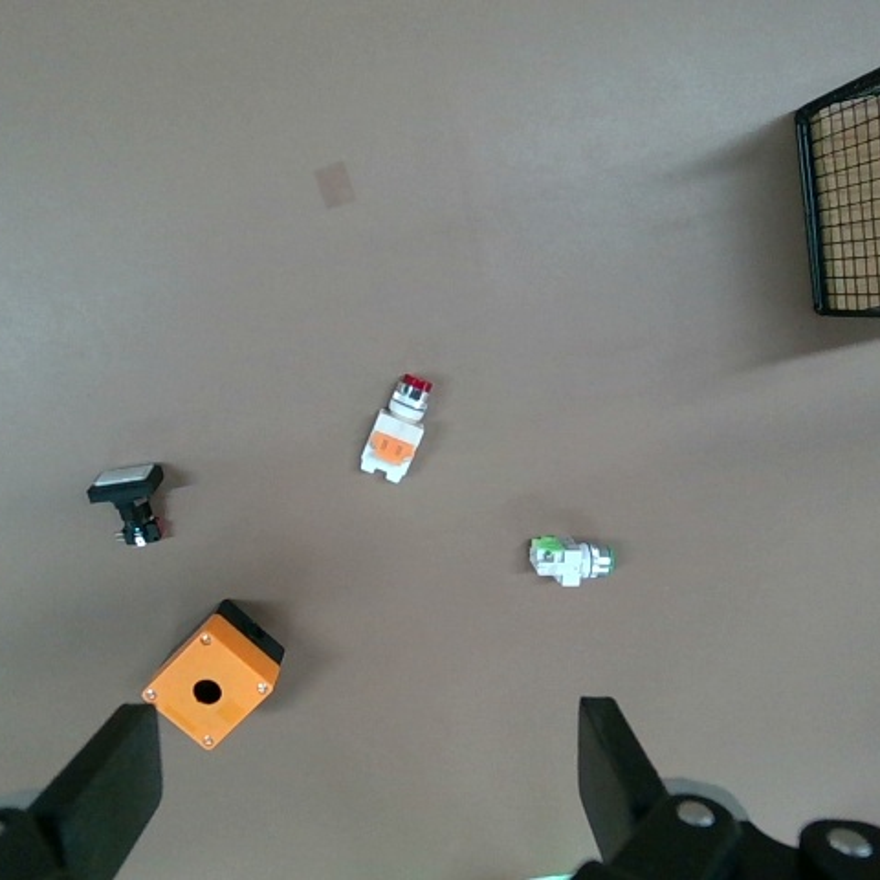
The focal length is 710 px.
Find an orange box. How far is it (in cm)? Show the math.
Pixel: (211, 677)
Endpoints: (174, 723), (261, 632)
Size in pixels = √((261 − 174)² + (723 − 632)²) = 126 px
Actual size ≈ 9.5 cm
Depth = focal length × actual size ÷ size in pixels = 710 × 9.5 ÷ 126 = 53.5 cm
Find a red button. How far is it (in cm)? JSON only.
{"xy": [398, 426], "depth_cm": 54.8}
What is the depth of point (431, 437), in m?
0.574
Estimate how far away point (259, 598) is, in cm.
59.9
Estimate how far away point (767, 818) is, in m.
0.659
